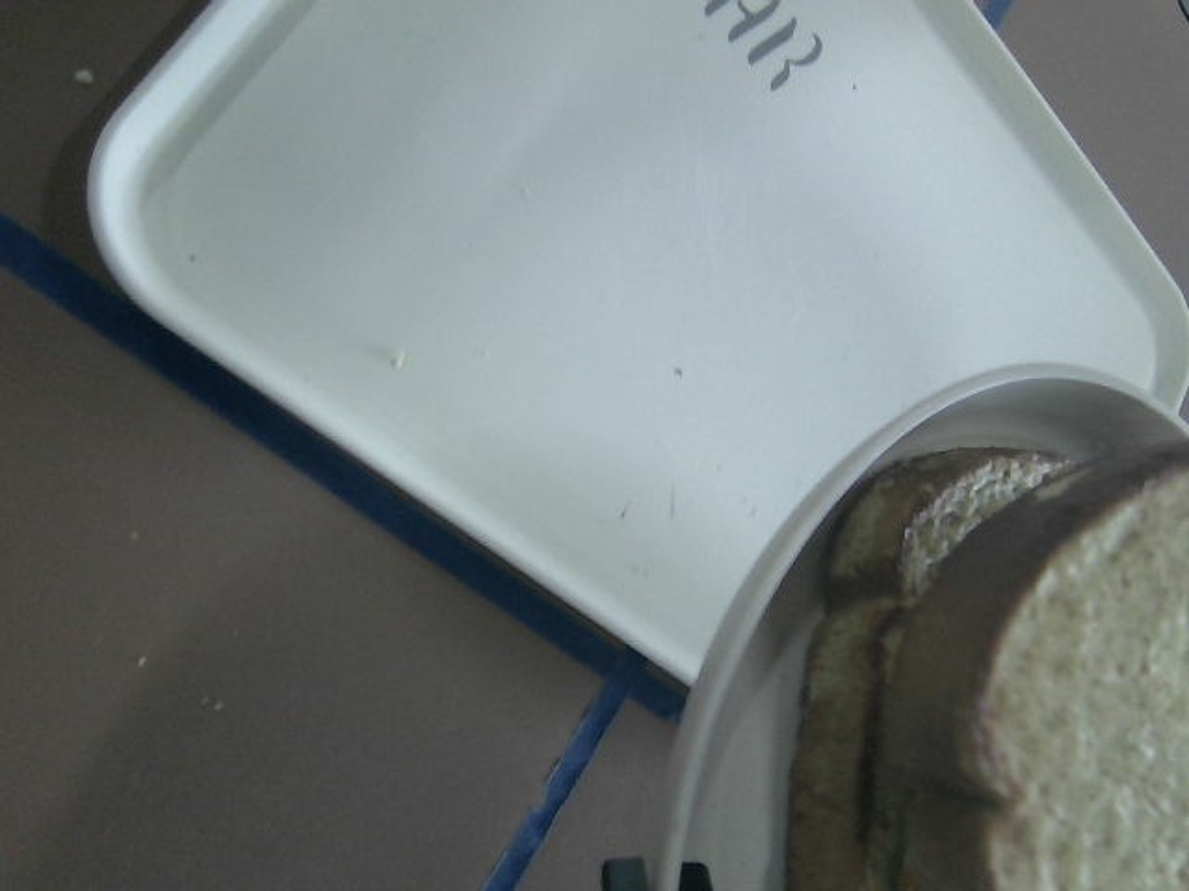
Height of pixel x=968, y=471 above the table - 115 millimeters
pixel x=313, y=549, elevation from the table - 0 millimeters
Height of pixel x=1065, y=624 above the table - 144 millimeters
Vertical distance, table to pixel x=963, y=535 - 118 millimeters
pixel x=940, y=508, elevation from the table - 116 millimeters
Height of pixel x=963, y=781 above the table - 141 millimeters
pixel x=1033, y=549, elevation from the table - 138 millimeters
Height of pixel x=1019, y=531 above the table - 132 millimeters
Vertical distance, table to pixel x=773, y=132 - 0 millimeters
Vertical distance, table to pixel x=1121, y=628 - 147 millimeters
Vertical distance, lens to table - 240 millimeters
